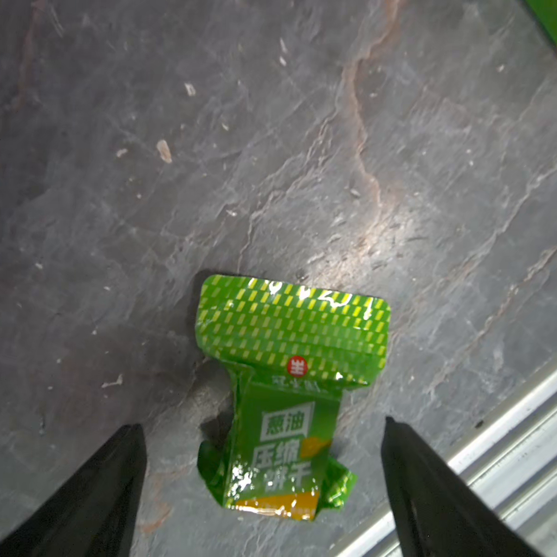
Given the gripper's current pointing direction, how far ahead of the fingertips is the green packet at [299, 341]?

about 2.2 centimetres

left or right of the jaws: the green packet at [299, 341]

right

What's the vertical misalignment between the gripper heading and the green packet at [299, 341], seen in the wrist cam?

2.0 centimetres up

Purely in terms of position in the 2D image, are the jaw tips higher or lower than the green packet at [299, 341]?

lower

